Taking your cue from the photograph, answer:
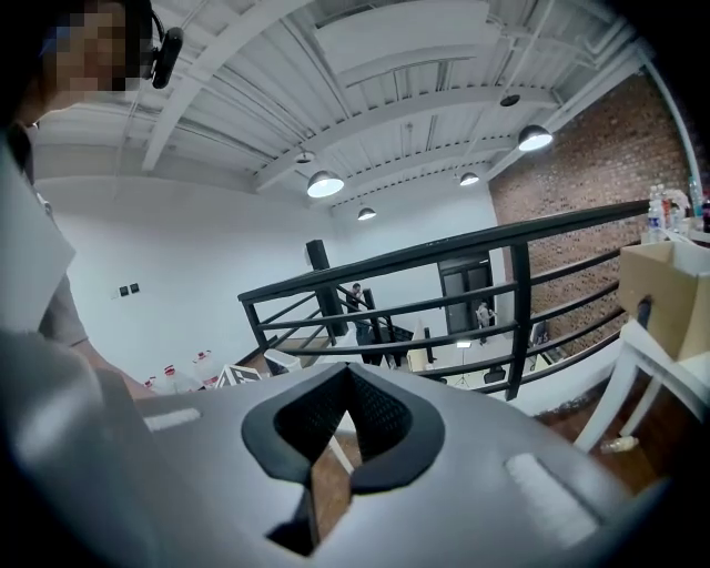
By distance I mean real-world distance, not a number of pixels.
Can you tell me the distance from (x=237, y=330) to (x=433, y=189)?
6361 mm

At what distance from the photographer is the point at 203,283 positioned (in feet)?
5.767

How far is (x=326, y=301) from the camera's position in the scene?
6.609ft

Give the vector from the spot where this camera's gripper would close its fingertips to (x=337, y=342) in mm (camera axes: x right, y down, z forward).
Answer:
(-149, 708, 1843)

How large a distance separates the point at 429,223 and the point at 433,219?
188 mm

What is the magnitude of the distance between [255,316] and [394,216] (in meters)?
5.446

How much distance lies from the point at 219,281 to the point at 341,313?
1.751 m

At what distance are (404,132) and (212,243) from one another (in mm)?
3766

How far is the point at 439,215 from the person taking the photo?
498.8 cm

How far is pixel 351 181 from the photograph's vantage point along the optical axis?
157.05 inches

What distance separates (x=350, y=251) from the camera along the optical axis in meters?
6.107

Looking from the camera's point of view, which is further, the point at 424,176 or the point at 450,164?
the point at 424,176

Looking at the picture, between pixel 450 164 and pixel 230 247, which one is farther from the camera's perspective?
pixel 450 164

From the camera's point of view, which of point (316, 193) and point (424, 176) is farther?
point (424, 176)

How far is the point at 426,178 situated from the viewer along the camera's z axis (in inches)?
188.85

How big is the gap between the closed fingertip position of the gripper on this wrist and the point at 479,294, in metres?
0.696

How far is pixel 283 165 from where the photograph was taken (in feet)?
7.951

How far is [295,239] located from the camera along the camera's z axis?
3.760 m

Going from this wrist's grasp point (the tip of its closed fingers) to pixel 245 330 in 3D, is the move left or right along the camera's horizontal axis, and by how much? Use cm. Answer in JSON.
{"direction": "left", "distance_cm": 158.0}

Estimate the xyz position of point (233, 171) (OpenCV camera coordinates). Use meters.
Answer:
(-2.032, -1.879, 2.248)

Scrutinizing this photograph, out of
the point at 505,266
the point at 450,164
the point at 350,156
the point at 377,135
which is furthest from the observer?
the point at 505,266

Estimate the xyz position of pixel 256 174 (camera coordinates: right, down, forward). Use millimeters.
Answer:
(-1774, -1985, 2617)

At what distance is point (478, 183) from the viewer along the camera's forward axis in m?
4.357

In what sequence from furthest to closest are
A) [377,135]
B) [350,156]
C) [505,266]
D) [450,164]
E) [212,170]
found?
1. [505,266]
2. [450,164]
3. [350,156]
4. [377,135]
5. [212,170]

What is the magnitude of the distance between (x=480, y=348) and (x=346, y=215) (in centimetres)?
653.1

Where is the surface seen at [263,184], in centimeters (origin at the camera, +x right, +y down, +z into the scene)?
(-159.9, -174.3, 262.8)

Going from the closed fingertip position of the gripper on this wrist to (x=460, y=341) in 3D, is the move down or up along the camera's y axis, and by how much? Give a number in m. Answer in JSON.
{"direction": "down", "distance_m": 0.212}
